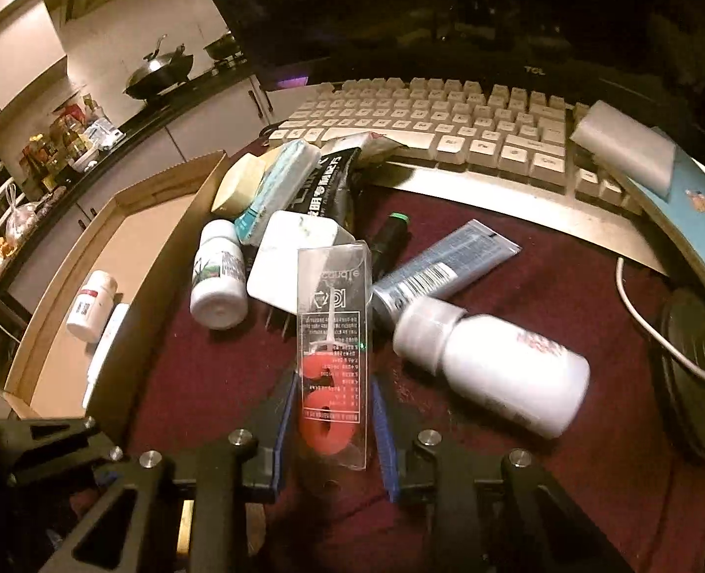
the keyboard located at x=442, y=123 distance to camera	221 millimeters
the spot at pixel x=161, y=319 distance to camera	185 millimeters
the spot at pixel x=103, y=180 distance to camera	673 millimeters
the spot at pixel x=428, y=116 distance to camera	230 millimeters
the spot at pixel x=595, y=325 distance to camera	120 millimeters
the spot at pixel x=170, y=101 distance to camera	891 millimeters
